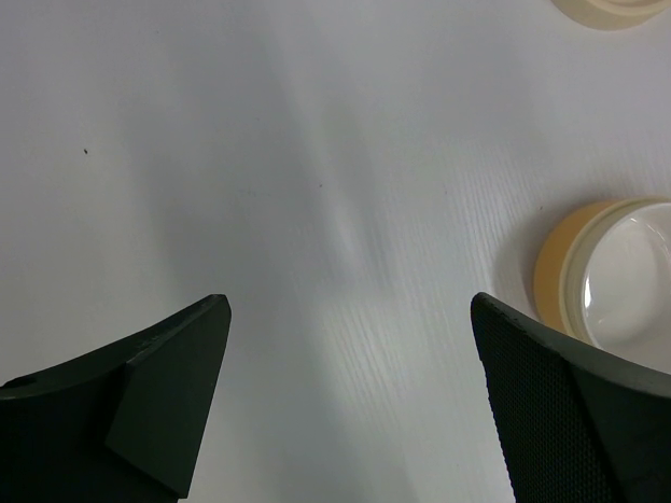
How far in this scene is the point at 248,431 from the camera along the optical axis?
28.9 centimetres

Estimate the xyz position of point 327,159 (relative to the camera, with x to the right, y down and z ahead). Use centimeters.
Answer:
(-0.5, -6.1, 28.0)

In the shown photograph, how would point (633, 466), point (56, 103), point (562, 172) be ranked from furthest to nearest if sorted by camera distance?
point (562, 172), point (56, 103), point (633, 466)

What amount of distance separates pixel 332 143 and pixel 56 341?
0.223 metres

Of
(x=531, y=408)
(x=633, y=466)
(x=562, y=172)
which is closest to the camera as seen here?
(x=633, y=466)

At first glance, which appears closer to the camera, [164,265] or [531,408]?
[531,408]

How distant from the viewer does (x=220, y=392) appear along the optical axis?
286 mm

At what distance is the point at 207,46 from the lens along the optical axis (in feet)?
0.886

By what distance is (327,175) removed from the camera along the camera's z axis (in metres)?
0.281

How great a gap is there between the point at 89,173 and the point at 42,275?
0.238 ft

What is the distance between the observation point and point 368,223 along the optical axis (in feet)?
0.935

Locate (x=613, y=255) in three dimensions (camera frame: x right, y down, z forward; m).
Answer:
(0.193, 0.003, 0.286)

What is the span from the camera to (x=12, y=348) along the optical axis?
274 millimetres

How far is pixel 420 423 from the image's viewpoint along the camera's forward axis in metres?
0.298

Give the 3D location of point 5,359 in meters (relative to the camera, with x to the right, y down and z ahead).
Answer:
(-0.214, 0.070, 0.274)

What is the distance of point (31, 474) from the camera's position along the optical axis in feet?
0.209

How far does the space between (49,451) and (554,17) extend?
350mm

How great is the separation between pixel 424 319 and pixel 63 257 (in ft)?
0.798

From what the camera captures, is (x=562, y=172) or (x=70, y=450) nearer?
(x=70, y=450)

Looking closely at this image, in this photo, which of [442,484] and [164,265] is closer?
[164,265]

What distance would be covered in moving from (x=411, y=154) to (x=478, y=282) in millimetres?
101

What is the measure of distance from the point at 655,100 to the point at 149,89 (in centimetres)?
34.9

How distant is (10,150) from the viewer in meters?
0.266
